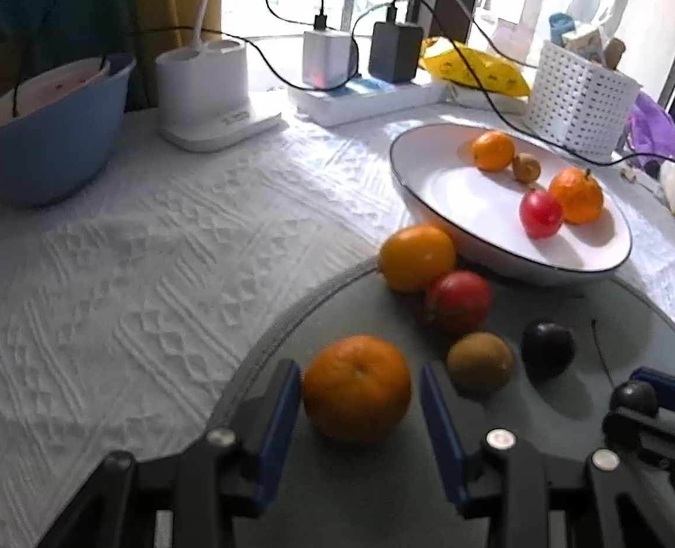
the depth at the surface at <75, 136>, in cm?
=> 17.8
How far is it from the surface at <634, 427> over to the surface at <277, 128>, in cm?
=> 32.6
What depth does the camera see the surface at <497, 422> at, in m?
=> 0.130
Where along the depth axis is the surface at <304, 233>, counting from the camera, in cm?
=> 20.4
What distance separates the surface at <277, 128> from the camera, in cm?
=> 29.5
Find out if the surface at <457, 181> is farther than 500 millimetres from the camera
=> Nope.
